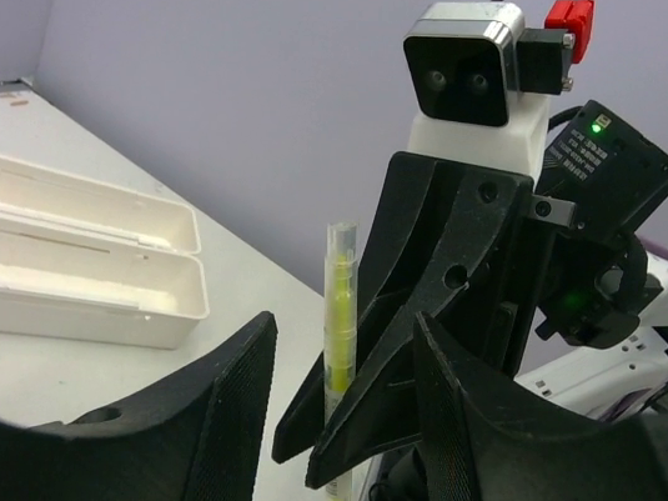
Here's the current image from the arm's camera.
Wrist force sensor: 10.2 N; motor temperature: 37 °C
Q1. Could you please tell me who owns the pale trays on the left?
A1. I'm sorry, but I can't tell who owns the trays from a photo.

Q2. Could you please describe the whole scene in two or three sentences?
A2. A black robot gripper on the right, with a small camera-like device mounted above it, is by a slim, translucent tube with a yellow-green inside. Two dark, ridged gripper fingers reach in from the bottom of the view, one on each side of the tube. Pale, open trays rest on a white surface to the left, with a plain greyish wall behind.

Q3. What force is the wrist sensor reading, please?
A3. It reads 10.2 N.

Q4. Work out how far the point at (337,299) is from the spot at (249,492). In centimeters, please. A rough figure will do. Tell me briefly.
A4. Around 6 cm, point to point.

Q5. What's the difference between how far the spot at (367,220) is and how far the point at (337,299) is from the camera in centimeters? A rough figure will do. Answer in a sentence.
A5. The spot at (367,220) is 59 cm farther back.

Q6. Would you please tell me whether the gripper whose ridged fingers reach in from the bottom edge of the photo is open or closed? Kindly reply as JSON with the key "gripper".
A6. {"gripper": "open"}

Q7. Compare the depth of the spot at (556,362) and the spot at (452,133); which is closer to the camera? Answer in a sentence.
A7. The spot at (452,133) is closest.

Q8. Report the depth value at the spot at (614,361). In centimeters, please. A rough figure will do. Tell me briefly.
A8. Approximately 44 cm.

